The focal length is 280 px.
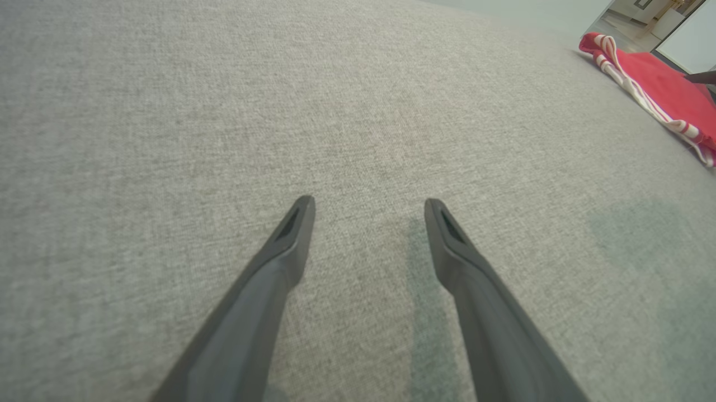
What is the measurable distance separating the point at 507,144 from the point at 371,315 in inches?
4.84

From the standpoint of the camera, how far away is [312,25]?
0.568 feet

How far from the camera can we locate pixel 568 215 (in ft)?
0.440

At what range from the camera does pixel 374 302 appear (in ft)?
0.284

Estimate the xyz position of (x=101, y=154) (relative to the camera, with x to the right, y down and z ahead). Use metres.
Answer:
(-0.084, -0.013, 0.087)

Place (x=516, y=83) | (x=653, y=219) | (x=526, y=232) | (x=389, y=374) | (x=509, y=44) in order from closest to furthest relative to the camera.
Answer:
(x=389, y=374), (x=526, y=232), (x=653, y=219), (x=516, y=83), (x=509, y=44)

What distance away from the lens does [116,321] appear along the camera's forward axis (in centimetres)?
6.6

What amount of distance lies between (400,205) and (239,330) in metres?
0.070

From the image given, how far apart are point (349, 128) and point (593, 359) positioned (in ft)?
0.442

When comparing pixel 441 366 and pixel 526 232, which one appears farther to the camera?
pixel 526 232

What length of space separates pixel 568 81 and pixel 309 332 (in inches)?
11.89

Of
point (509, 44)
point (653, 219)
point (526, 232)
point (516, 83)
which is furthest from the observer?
point (509, 44)

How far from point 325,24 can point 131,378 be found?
19.8 cm

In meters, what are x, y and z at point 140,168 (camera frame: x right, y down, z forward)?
(-0.071, -0.008, 0.088)

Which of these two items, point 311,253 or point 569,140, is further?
point 569,140

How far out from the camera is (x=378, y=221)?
0.102 meters

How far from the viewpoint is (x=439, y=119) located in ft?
0.480

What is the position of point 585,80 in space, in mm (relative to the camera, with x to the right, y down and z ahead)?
(229, -112, 262)

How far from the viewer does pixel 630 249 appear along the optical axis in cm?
13.6

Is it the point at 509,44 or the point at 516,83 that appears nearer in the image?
the point at 516,83

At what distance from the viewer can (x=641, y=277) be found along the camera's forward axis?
12.9cm

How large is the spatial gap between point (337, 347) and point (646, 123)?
1.152 feet

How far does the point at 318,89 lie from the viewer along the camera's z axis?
0.134 meters
